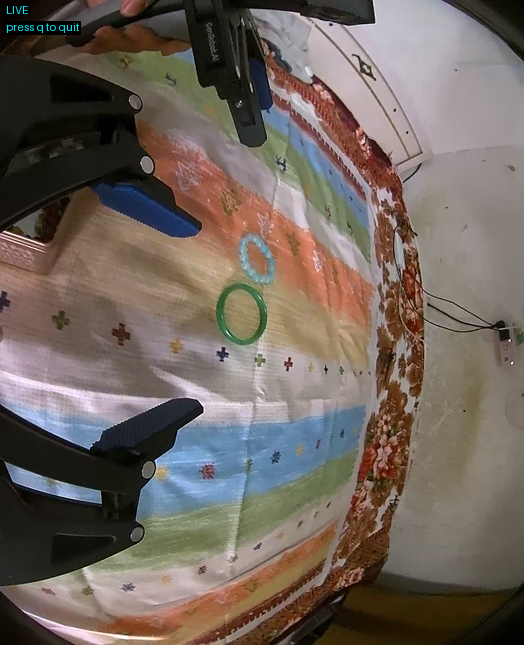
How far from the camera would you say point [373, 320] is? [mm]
612 millimetres
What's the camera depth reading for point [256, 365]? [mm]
306 millimetres
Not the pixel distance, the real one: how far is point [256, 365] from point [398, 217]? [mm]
926 millimetres
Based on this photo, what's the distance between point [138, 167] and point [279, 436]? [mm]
346 millimetres
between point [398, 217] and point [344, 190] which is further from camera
point [398, 217]
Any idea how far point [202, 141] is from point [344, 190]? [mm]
444 millimetres
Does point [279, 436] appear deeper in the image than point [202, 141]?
yes
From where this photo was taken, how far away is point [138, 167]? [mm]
64 millimetres
